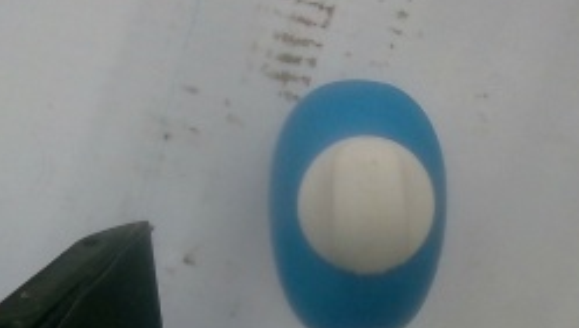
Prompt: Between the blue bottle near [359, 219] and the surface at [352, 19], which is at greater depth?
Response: surface at [352, 19]

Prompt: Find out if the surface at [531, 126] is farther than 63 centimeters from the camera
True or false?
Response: false

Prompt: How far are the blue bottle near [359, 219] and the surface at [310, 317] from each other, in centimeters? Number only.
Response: 5.2

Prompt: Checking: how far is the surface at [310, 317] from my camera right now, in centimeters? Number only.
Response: 15.0

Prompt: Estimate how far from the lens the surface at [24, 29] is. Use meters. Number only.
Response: 0.319

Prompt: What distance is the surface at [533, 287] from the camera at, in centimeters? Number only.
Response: 29.7

